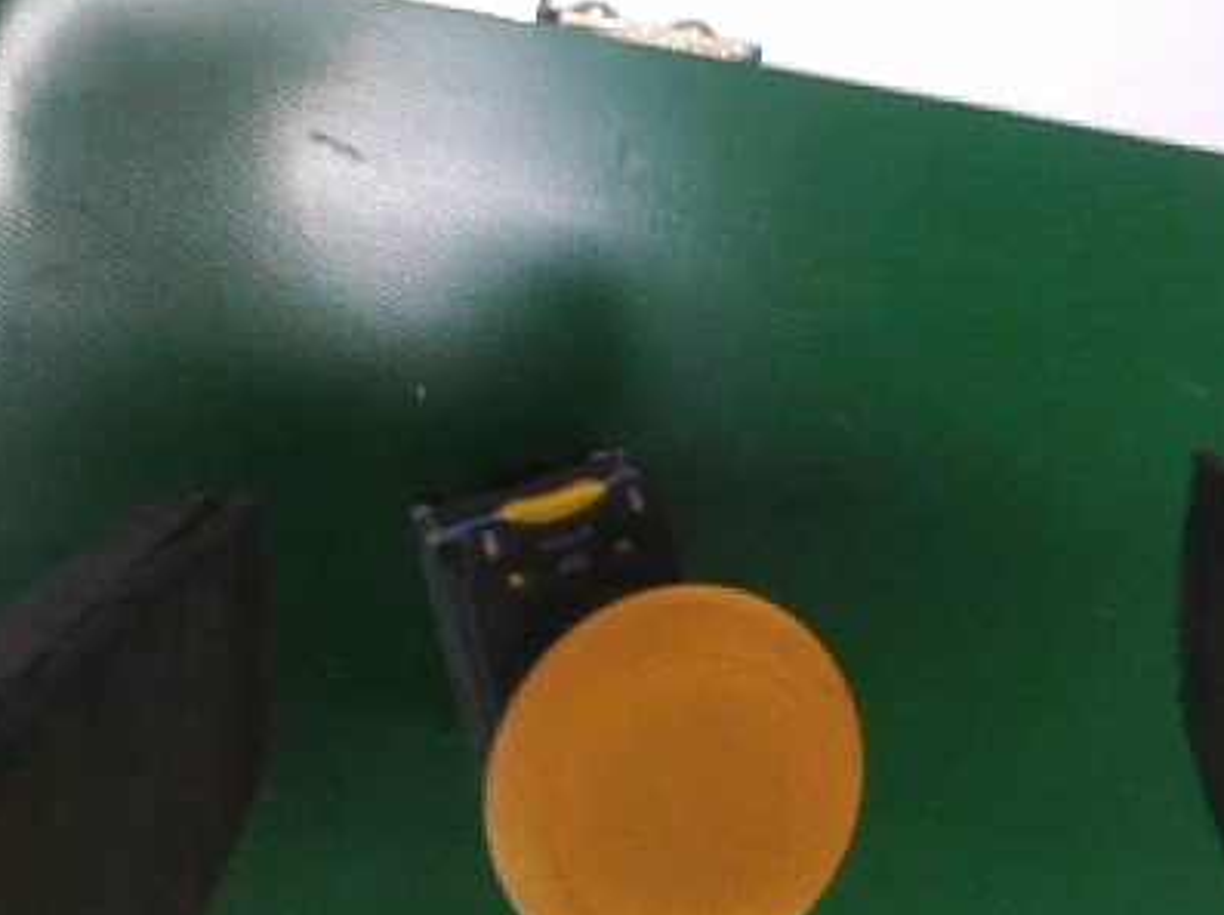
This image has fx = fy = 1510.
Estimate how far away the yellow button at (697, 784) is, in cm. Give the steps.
Real size ≈ 3.9 cm
Edge pixels: (488, 784), (861, 784)
Apparent size = 861 − 488 = 373 px
Depth = focal length × real size ÷ apparent size = 1510 × 3.9 ÷ 373 = 15.8 cm
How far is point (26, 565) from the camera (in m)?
0.20
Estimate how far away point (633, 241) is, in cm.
22.0
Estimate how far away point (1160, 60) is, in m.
0.32
